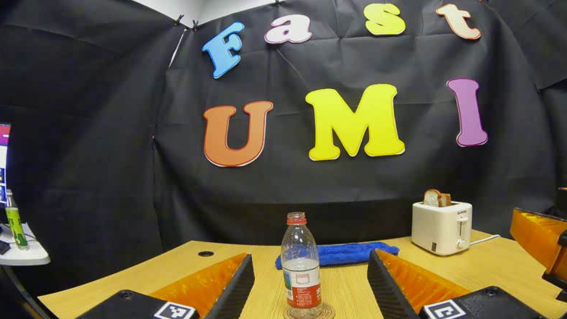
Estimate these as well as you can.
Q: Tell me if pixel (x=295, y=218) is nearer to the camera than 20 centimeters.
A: no
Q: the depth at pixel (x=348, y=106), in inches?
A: 30.2 inches.
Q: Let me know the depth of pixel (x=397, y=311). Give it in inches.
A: 2.9 inches from the camera.
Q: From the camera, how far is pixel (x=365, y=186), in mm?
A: It's about 697 millimeters away.
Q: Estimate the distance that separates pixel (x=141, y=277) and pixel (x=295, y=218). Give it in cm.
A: Somewhere around 43.0 centimeters.
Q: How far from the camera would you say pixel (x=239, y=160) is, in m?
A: Somewhere near 0.815 meters.
